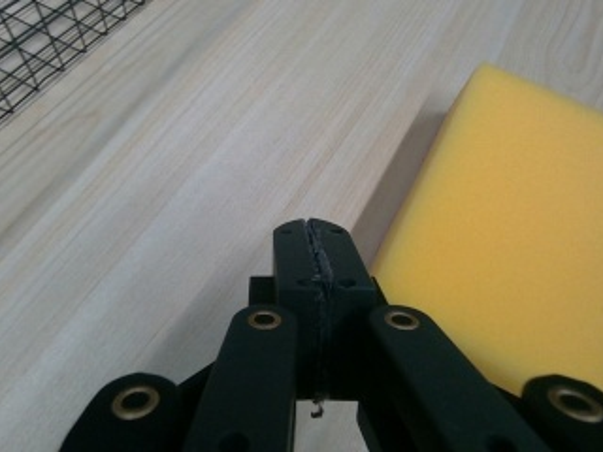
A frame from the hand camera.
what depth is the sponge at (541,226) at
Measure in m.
~0.126 metres
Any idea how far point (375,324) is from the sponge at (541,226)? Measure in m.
~0.082 metres
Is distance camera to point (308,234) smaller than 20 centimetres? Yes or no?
yes
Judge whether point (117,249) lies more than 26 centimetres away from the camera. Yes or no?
no
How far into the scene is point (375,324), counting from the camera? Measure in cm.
~7.1 centimetres
